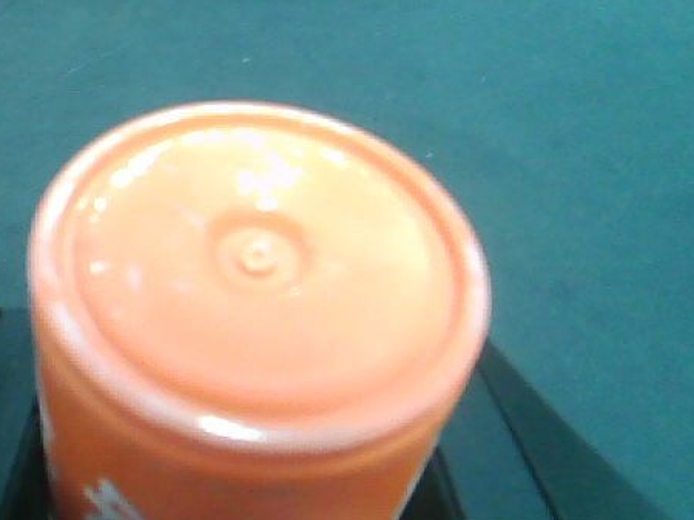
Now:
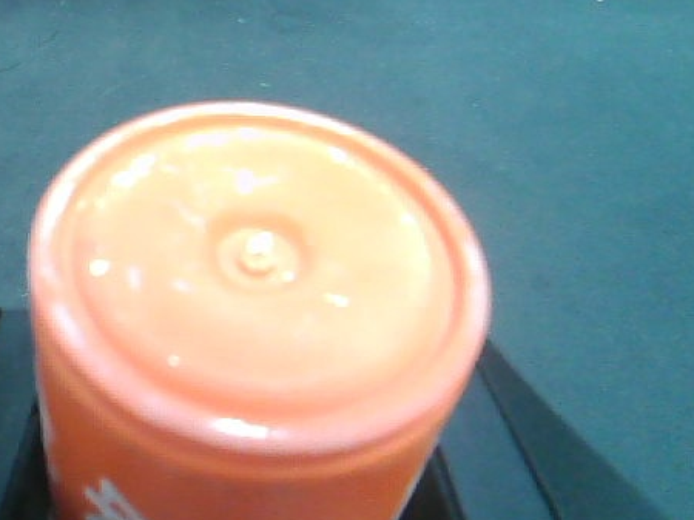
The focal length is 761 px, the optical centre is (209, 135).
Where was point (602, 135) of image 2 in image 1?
[624, 110]
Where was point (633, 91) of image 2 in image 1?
[656, 58]
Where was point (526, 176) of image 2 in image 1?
[541, 162]
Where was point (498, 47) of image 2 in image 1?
[506, 8]
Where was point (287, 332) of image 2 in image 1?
moved
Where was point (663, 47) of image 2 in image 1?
[688, 5]
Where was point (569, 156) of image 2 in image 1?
[589, 137]
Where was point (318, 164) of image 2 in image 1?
moved
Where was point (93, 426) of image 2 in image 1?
on the gripper
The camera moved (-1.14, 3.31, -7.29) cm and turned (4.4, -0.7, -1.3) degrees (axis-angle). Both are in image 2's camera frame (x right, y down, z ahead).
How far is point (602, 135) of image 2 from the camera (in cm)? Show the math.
In image 1: (624, 110)
Lens distortion: small
Corrected for the turn = (624, 110) rotated by (-4.4, 0.7, 1.3) degrees = (636, 178)
Shift in y = 178 - 135 = 43 px
Pixels from centre = 178 - 135 = 43 px
Depth = (focal length · move down - pixels from centre · move ahead) / shift = (761 · 3.31 - 43 · (-7.29)) / 43 = (2518.91 - (-313.47)) / 43 = 2832.38 / 43 = 65.9 cm
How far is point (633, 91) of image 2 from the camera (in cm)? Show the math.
In image 1: (656, 58)
Lens distortion: small
Corrected for the turn = (656, 58) rotated by (-4.4, 0.7, 1.3) degrees = (668, 127)
Shift in y = 127 - 91 = 36 px
Pixels from centre = 127 - 135 = -8 px
Depth = (focal length · move down - pixels from centre · move ahead) / shift = (761 · 3.31 - (-8) · (-7.29)) / 36 = (2518.91 - 58.32) / 36 = 2460.59 / 36 = 68.3 cm
